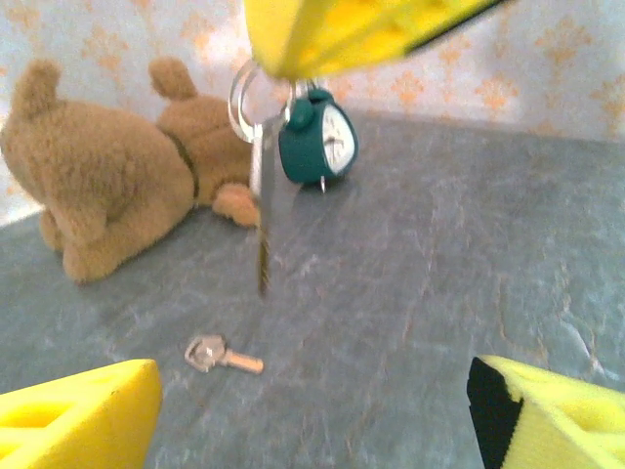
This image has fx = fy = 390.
(1) How far is it, along the gripper's heading, from the fingertips to the green alarm clock at x=317, y=141, in mm? Number only.
Solution: 316
(2) Say whether the key at x=207, y=352 is left of the gripper. True or false?
Solution: True.
(3) Along the gripper's pointing direction, would the key at x=207, y=352 lie beyond a 280 millimetres advance? True or false?
Solution: False.
(4) What's the horizontal offset of the green alarm clock at x=317, y=141 from the tool tip in this view, in mm?
Solution: right 4
